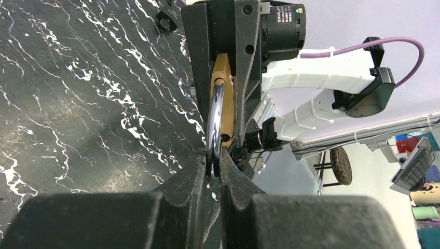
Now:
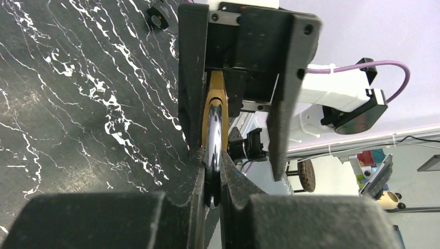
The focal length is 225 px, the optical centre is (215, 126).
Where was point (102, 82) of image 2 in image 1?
[117, 84]
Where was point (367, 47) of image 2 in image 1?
[387, 26]
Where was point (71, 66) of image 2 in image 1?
[90, 71]
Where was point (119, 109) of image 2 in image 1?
[133, 106]
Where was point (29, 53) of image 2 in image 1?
[54, 63]
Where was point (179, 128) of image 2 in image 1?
[193, 121]
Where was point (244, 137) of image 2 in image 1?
[260, 127]
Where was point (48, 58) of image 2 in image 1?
[70, 67]
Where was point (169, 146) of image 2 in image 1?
[183, 138]
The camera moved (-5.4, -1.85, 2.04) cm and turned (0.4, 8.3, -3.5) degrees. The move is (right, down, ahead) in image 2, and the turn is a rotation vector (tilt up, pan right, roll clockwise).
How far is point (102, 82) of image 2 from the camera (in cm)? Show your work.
In image 1: (117, 84)
Lens distortion: small
With the camera's turn undone = (117, 84) rotated by (-0.4, -8.3, 3.5) degrees = (79, 75)
Shift in x = 79 - 102 = -23 px
Pixels from centre = 79 - 215 = -136 px
Depth = (focal length × move right - pixels from centre × move ahead) / shift = (225 × (-5.4) - (-136) × 2.04) / (-23) = (-1215 - (-277.44)) / (-23) = -937.56 / (-23) = 40.8 cm
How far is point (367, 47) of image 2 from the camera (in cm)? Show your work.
In image 1: (387, 26)
Lens distortion: small
With the camera's turn undone = (387, 26) rotated by (-0.4, -8.3, 3.5) degrees = (345, 46)
Shift in x = 345 - 367 = -22 px
Pixels from centre = 345 - 215 = 130 px
Depth = (focal length × move right - pixels from centre × move ahead) / shift = (225 × (-5.4) - 130 × 2.04) / (-22) = (-1215 - 265.2) / (-22) = -1480.2 / (-22) = 67.3 cm
